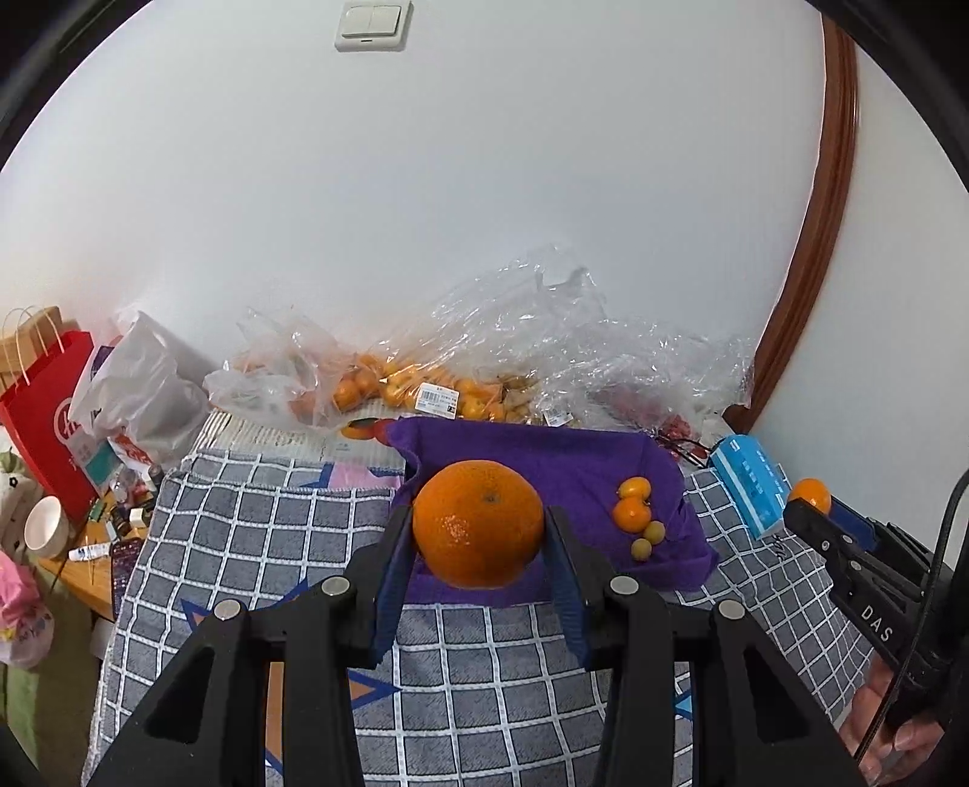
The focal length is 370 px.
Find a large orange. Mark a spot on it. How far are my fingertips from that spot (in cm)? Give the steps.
Where the fingertips would meet: at (477, 517), depth ≈ 13.1 cm
Large orange: at (479, 517), depth ≈ 10.2 cm
Forward = object depth - fingertip depth = 10.2 - 13.1 = -2.9 cm
Right of the fingertips ≈ 0.1 cm
Down from the fingertips ≈ -0.8 cm
Distance = sqrt(forward^2 + right^2 + down^2) = sqrt((-2.9)^2 + 0.1^2 + (-0.8)^2) = 3.0 cm
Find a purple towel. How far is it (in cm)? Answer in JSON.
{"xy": [576, 468], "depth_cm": 45.9}
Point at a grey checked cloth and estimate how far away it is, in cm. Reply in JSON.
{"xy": [492, 703], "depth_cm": 23.4}
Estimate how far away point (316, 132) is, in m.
0.331
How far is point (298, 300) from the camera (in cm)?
47.9
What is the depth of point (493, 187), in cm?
41.4
